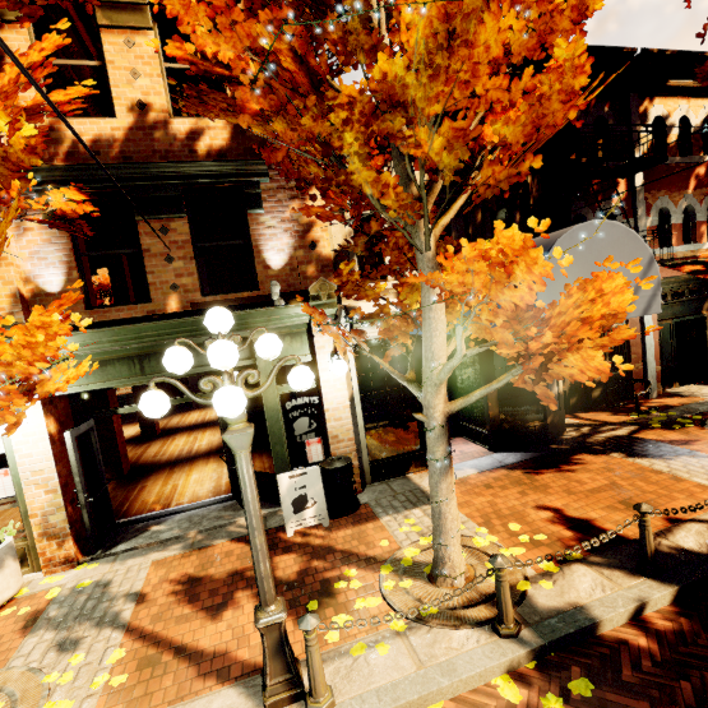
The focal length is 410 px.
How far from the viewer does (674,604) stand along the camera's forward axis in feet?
14.4

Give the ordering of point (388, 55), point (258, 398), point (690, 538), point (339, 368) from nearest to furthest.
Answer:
point (388, 55) → point (690, 538) → point (339, 368) → point (258, 398)

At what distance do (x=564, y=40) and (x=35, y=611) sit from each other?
9136 mm

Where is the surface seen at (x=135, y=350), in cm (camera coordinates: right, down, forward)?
(-372, -6, 703)

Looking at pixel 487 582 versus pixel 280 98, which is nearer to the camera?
pixel 280 98

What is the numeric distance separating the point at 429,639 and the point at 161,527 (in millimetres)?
5643

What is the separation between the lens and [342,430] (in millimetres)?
7923

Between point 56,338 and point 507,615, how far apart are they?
15.6 ft

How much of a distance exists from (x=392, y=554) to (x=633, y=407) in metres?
8.97

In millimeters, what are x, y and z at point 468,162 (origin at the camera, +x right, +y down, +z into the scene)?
(1651, -2737, 5893)

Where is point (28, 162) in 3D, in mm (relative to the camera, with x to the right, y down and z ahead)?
(-2623, -1539, 3368)

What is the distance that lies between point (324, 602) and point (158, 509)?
519 cm

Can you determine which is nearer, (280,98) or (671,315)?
(280,98)

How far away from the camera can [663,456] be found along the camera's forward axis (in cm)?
778

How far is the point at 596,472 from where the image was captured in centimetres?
756

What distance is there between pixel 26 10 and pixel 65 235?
138 inches

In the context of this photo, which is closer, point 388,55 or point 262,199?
point 388,55

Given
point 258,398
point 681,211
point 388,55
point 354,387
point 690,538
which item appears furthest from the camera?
point 258,398

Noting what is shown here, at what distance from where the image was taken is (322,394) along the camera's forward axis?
781 cm

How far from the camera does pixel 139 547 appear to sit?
7.13 meters

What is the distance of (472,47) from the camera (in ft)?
11.1

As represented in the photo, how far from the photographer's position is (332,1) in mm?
3802

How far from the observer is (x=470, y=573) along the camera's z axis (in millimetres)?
5172
